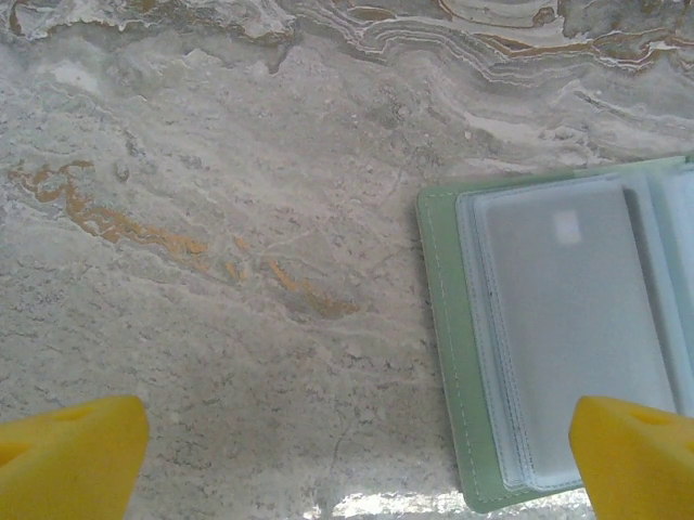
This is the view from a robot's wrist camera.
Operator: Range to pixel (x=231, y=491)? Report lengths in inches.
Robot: roughly 5.3 in
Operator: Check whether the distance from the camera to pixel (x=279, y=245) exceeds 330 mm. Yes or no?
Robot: no
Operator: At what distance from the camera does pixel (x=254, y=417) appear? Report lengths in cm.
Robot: roughly 13.7 cm
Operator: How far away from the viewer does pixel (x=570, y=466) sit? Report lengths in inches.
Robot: roughly 5.2 in
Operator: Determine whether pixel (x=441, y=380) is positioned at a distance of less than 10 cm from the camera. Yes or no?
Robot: no
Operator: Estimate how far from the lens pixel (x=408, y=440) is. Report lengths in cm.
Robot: roughly 13.9 cm
